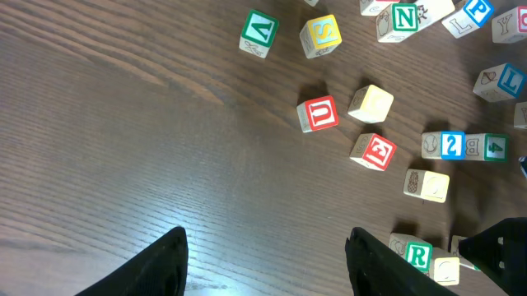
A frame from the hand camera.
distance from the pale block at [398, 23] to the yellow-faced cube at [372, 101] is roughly 0.088 m
